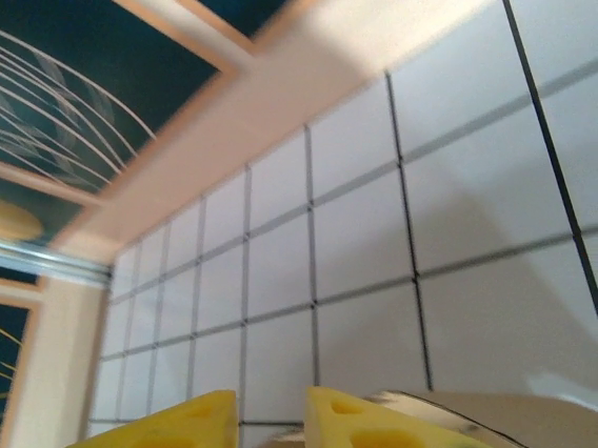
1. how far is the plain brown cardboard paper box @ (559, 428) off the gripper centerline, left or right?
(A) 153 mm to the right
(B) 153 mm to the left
(A)
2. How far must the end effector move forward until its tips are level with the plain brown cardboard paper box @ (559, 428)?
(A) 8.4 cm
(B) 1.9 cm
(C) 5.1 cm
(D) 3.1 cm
(A)
